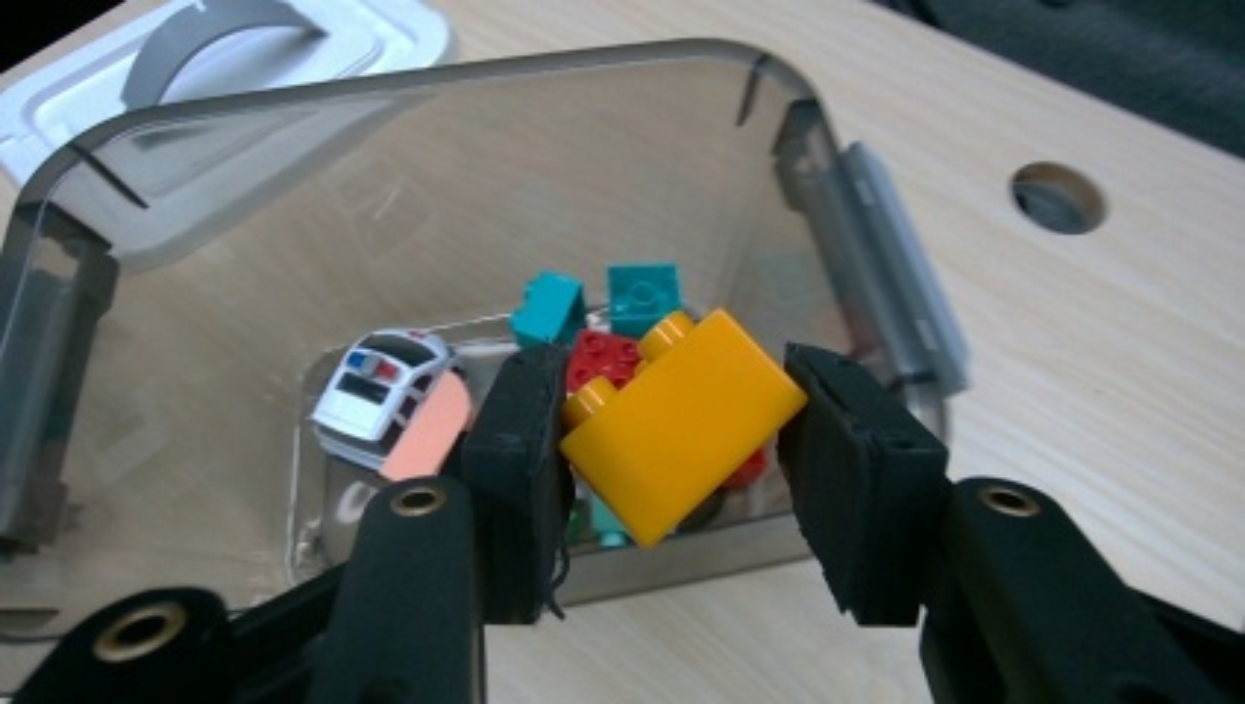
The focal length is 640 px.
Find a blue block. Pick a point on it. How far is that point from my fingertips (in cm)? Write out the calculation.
Where the fingertips would meet: pixel (671, 388), depth ≈ 11.2 cm
Blue block: pixel (647, 300), depth ≈ 28.5 cm
Forward = object depth - fingertip depth = 28.5 - 11.2 = 17.3 cm
Right of the fingertips ≈ 0.3 cm
Down from the fingertips ≈ -2.9 cm
Total distance = √(forward² + right² + down²) = √(17.3² + 0.3² + (-2.9)²) = 17.5 cm
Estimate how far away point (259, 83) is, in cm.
37.0
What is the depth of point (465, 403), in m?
0.252
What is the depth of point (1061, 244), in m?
0.328
